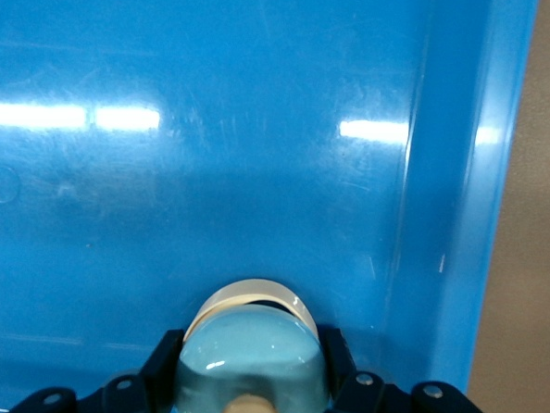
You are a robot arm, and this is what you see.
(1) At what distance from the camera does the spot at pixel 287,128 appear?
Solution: About 0.145 m.
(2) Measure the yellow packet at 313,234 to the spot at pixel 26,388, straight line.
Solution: I don't see the yellow packet anywhere in the frame.
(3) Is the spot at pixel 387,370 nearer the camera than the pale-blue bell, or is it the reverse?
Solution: The pale-blue bell.
